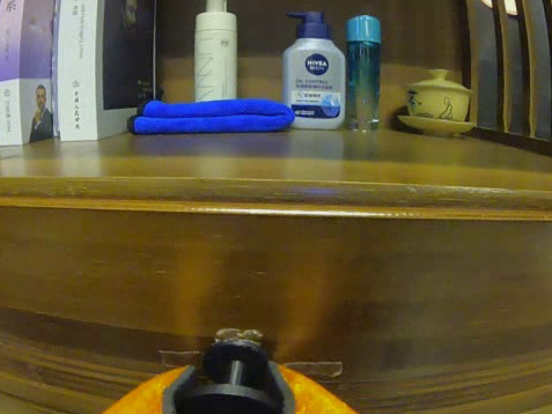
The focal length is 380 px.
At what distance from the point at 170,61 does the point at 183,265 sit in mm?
377

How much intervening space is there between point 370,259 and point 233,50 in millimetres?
296

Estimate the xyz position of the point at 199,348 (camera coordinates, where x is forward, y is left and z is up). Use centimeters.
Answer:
(14.4, 3.1, -6.7)

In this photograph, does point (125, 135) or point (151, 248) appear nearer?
point (151, 248)

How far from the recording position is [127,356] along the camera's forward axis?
0.146 metres

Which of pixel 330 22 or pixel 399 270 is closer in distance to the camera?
pixel 399 270

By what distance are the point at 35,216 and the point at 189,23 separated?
0.382 m

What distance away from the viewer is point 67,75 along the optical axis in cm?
24.1

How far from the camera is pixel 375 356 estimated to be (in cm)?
14.6

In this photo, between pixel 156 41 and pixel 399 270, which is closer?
pixel 399 270

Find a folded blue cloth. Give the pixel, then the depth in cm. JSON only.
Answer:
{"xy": [213, 118], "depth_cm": 29.4}

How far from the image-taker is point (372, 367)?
0.482 feet

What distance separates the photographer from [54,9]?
0.253 metres

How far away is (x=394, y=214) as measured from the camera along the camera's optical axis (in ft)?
0.427

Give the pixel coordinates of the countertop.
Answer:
(299, 164)

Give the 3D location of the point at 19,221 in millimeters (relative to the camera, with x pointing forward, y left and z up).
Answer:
(131, 106, -6)

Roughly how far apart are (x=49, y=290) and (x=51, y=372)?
0.058 m

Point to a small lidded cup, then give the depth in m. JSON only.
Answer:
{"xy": [440, 100], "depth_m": 0.349}

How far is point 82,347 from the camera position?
0.479 ft

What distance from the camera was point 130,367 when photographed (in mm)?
147

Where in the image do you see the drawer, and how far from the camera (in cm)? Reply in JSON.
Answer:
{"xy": [277, 298], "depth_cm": 13.8}
